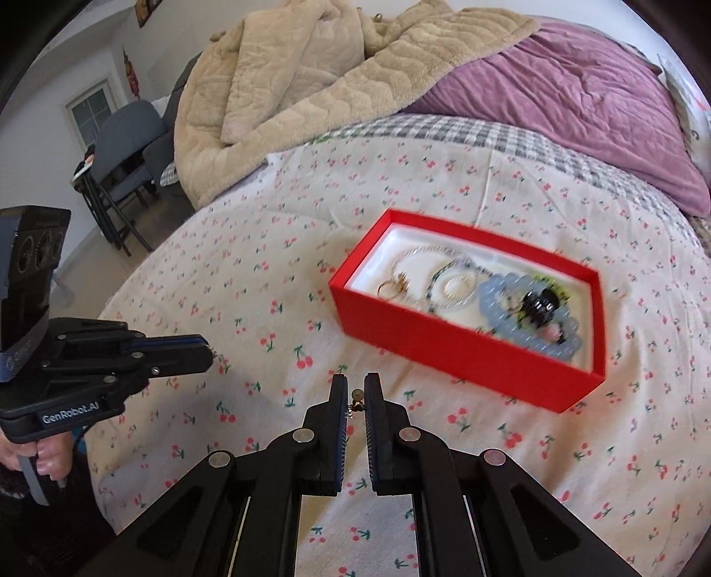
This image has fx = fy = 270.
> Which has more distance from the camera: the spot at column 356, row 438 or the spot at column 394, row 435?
the spot at column 356, row 438
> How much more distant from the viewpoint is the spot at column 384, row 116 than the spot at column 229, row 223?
0.068 meters
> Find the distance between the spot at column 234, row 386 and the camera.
0.190 meters
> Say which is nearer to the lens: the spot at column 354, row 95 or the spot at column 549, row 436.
the spot at column 549, row 436
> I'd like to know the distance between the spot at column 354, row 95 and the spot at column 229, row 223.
0.392 meters
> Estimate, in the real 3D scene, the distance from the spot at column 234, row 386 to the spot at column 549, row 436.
0.227 meters
